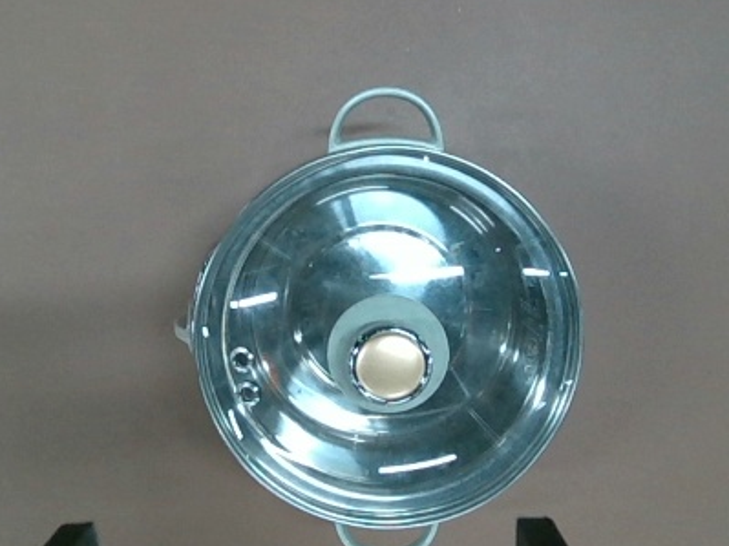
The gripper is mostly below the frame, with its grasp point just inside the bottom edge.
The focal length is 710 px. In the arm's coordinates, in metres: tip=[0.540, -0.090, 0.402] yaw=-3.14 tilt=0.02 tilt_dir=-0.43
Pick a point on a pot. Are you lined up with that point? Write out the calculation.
Pot: pixel (380, 327)
Going straight down, the gripper lands at: (341, 335)
Gap right in the picture ≈ 0.022 m
Gap up in the picture ≈ 0.006 m
Picture right, in the arm's axes = (cos(yaw), sin(yaw)) = (cos(-3.14), sin(-3.14)) = (-1.000, -0.002)
Picture up, in the arm's axes = (-sin(yaw), cos(yaw)) = (0.002, -1.000)
Move = gap right * picture right + gap up * picture up = 0.022 * (-1.000, -0.002) + 0.006 * (0.002, -1.000) = (-0.022, -0.006) m
New position = tip + move = (0.540, -0.090) + (-0.022, -0.006) = (0.518, -0.096) m
Distance to move = sqrt((-0.022)^2 + (-0.006)^2) = 0.023 m
Lined up (within 0.02 m)? 0.023 >= 0.02, so no
